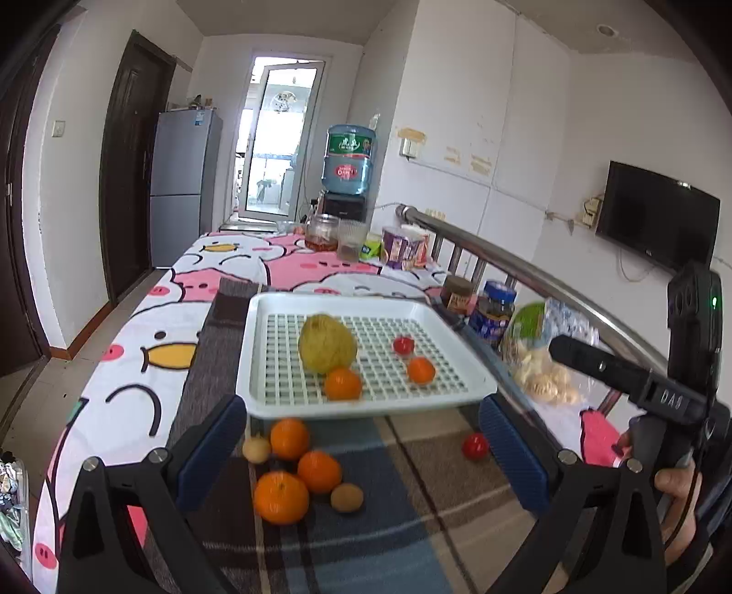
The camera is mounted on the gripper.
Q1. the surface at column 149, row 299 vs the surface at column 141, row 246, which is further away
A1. The surface at column 141, row 246 lies farther out.

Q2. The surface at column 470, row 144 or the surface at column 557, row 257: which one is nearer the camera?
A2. I'd say the surface at column 470, row 144.

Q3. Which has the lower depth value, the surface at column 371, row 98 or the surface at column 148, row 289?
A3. Closer: the surface at column 371, row 98

